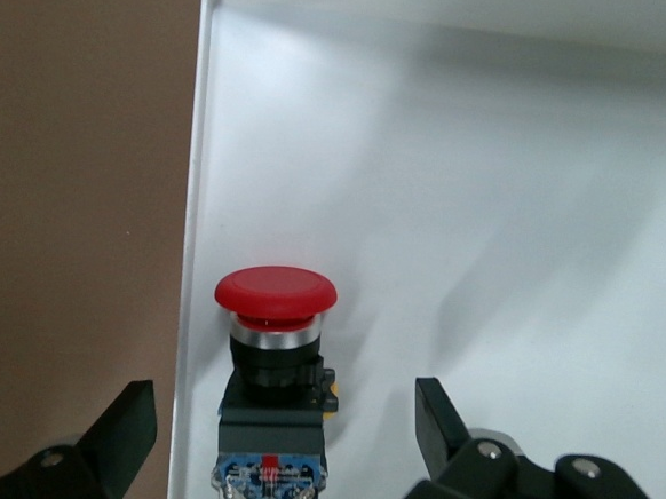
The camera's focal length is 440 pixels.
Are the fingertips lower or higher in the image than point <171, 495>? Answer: Higher
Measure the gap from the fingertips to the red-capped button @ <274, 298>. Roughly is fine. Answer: Roughly 2 inches
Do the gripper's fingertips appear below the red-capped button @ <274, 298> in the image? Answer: Yes
